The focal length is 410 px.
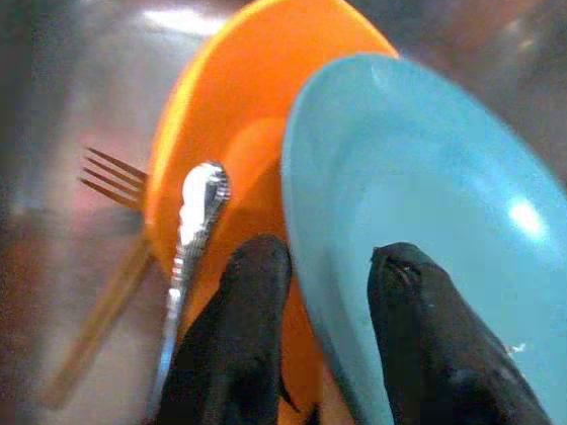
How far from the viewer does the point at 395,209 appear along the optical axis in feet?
0.581

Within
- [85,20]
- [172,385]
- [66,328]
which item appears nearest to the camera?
[172,385]

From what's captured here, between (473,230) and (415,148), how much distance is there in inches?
2.04

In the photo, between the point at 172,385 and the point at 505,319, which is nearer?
the point at 172,385

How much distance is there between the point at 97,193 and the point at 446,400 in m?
0.178

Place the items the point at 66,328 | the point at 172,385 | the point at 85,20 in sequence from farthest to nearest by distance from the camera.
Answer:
the point at 85,20 > the point at 66,328 > the point at 172,385

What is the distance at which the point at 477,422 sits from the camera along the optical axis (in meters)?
0.060

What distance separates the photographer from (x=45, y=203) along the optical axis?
183mm

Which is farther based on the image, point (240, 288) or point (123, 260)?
point (123, 260)

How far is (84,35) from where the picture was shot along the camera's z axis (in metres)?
0.214

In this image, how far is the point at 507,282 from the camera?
0.203m

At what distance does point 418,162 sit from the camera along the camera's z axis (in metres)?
0.201

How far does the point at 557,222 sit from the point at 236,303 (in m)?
0.216

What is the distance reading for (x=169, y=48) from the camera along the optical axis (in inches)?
9.72

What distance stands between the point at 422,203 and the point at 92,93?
0.579ft

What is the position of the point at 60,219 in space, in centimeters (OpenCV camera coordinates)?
(-9.9, 0.3, 18.4)

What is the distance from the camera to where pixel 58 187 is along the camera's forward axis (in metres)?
0.188

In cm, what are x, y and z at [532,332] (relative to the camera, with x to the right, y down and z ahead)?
(12.1, 5.8, 19.2)

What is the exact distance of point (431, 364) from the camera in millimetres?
64

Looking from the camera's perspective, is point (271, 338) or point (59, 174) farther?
point (59, 174)

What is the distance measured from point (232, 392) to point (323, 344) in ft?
0.124

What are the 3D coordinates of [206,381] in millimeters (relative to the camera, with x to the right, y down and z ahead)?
(-12, 26, 61)

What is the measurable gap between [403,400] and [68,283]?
5.96 inches
